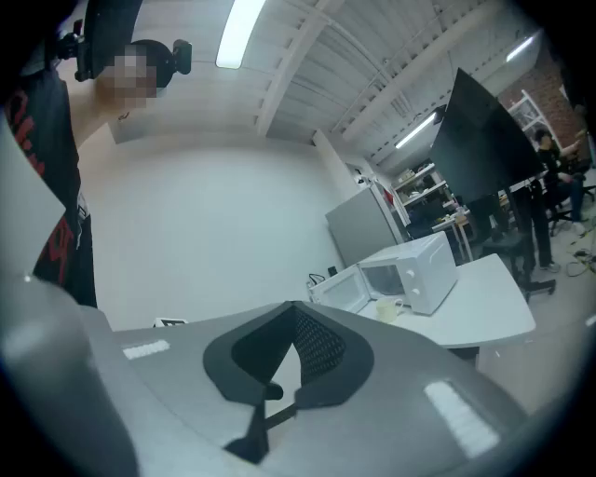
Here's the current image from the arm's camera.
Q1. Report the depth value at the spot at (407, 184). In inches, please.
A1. 108.4 inches

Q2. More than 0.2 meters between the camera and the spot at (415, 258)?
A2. yes

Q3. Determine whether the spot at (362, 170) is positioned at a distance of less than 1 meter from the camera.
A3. no

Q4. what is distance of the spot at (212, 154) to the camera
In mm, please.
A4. 1172 millimeters

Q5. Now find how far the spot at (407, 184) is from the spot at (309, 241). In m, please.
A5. 3.147 meters

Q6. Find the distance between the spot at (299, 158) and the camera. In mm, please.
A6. 1726 millimeters

